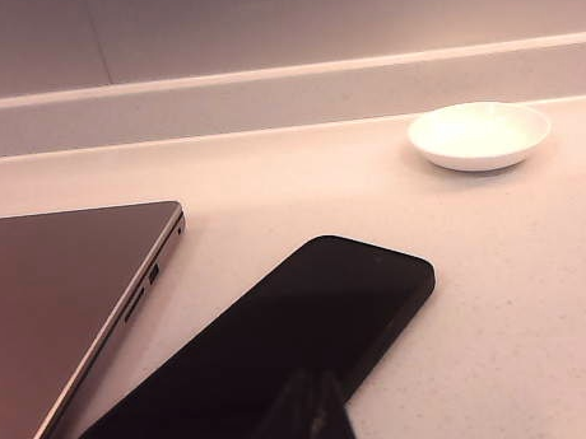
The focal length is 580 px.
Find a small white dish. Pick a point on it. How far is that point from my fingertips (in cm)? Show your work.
Where the fingertips would meet: pixel (316, 397), depth ≈ 9.6 cm
Small white dish: pixel (479, 135), depth ≈ 44.6 cm
Forward = object depth - fingertip depth = 44.6 - 9.6 = 35.0 cm
Right of the fingertips ≈ 9.3 cm
Down from the fingertips ≈ -6.6 cm
Straight-line distance = √(forward² + right² + down²) = √(35.0² + 9.3² + (-6.6)²) = 36.8 cm
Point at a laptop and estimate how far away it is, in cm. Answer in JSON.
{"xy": [45, 302], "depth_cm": 28.6}
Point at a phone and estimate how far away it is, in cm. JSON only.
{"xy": [274, 359], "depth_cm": 24.9}
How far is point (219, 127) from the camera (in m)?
0.526
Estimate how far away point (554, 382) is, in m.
0.234
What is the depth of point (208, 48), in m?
0.510
